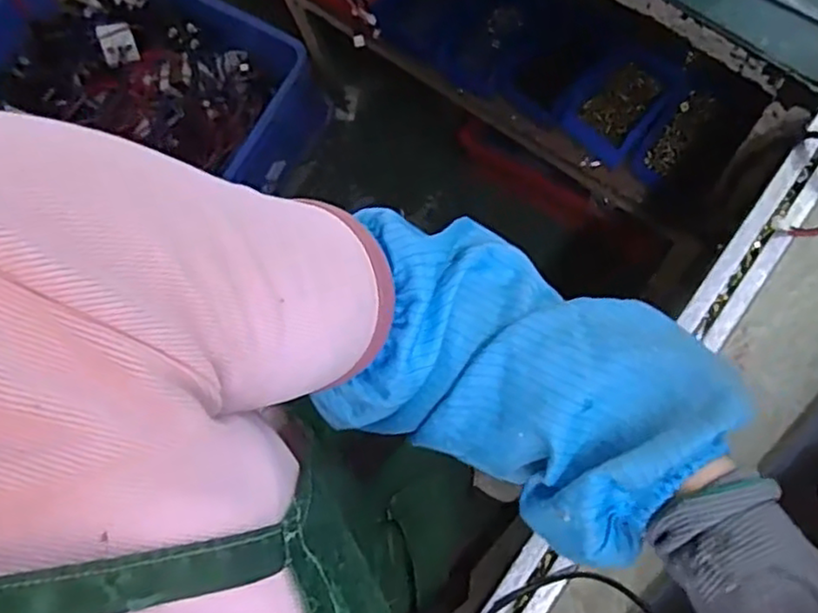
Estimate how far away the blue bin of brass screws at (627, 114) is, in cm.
97.4
